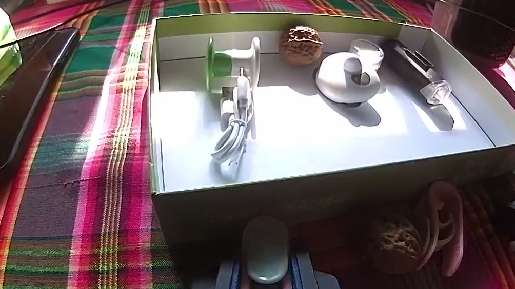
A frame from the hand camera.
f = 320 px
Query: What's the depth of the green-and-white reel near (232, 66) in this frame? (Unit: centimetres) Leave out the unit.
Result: 17.6
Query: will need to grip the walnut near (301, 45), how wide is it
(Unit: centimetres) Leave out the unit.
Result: 3.1
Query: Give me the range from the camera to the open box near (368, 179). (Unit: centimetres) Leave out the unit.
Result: 12.4
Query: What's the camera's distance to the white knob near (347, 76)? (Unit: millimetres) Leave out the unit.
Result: 193
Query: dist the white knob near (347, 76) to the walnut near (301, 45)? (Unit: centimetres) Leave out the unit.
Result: 3.9
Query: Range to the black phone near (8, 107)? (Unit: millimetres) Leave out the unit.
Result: 155
